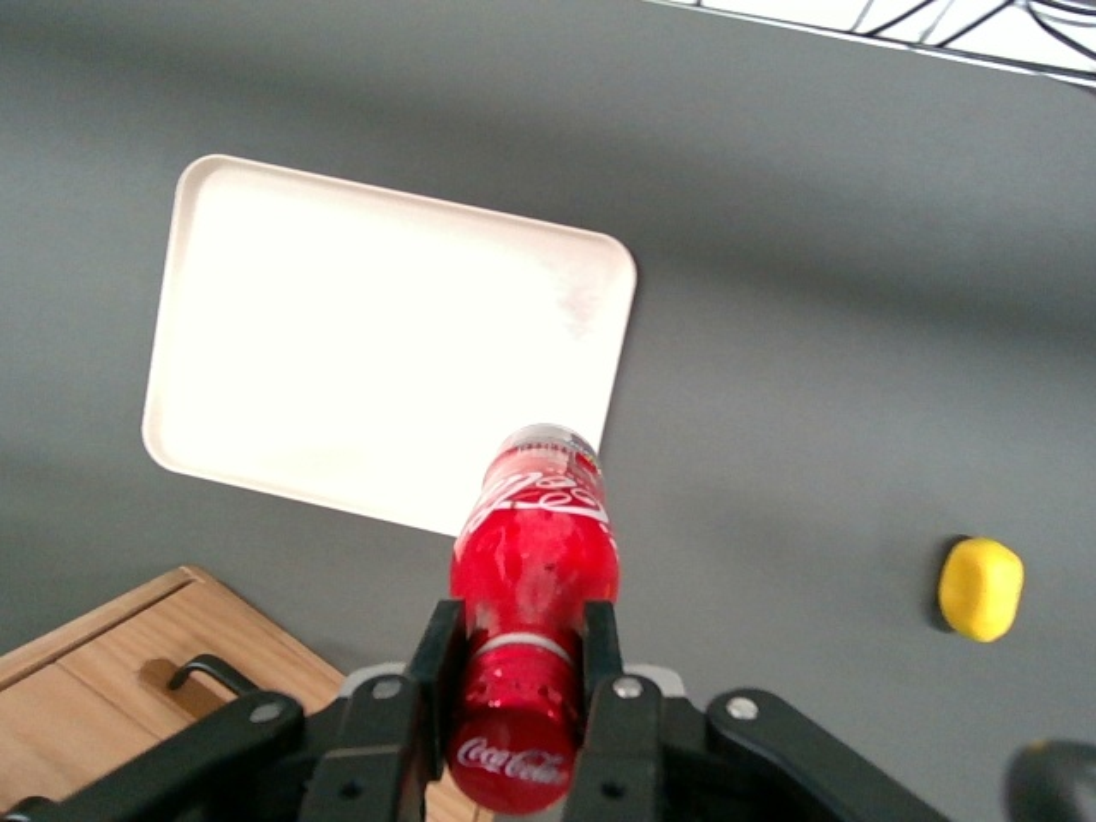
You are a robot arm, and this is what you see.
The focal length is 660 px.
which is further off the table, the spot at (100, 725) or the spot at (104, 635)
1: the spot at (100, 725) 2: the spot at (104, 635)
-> 1: the spot at (100, 725)
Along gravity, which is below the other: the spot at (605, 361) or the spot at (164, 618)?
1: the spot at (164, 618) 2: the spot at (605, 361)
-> 2: the spot at (605, 361)
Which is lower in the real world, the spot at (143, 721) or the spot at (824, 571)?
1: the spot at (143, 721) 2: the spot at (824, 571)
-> 2: the spot at (824, 571)
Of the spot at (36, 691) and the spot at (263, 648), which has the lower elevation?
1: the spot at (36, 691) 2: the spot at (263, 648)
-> 2: the spot at (263, 648)
